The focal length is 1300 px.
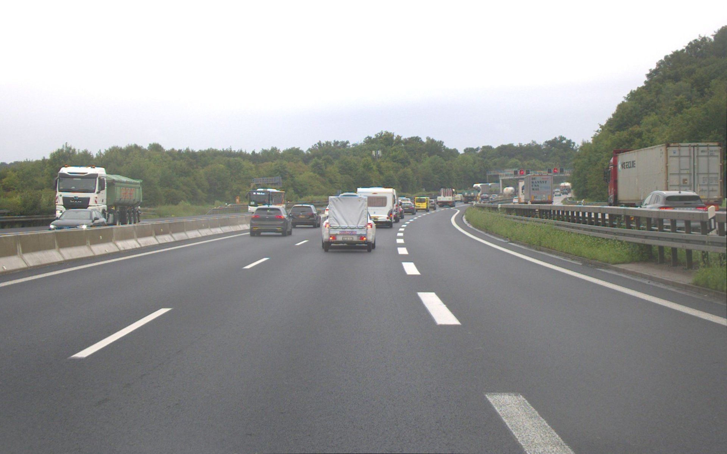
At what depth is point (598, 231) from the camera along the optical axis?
39.2 m

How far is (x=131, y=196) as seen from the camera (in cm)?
7920

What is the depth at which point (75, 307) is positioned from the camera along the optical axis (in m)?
19.1

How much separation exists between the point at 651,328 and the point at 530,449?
847 centimetres

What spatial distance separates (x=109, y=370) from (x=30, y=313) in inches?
263

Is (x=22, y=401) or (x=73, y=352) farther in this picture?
(x=73, y=352)

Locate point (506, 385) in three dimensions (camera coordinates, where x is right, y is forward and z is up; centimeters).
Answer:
(123, 1098, -137)

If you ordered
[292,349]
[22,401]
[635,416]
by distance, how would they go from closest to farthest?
[635,416], [22,401], [292,349]

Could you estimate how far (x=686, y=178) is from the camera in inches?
2175

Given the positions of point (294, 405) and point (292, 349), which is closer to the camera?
point (294, 405)

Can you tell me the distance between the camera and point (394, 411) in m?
9.62

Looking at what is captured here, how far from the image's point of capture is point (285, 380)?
36.9 feet

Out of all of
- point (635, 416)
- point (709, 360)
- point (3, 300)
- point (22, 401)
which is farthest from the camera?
point (3, 300)

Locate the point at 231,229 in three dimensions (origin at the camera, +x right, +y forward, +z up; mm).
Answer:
(-6362, 63552, -340)

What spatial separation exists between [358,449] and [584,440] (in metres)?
1.52

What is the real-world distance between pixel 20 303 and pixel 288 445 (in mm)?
12169

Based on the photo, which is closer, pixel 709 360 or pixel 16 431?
pixel 16 431

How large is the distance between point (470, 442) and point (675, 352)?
5783 mm

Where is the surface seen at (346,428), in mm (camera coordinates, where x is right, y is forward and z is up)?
(-102, 8830, -1396)

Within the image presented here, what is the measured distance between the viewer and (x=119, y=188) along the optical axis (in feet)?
249

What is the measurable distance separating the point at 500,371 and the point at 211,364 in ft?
8.94

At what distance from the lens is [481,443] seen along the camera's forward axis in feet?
27.3

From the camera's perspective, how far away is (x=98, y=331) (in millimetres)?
15585
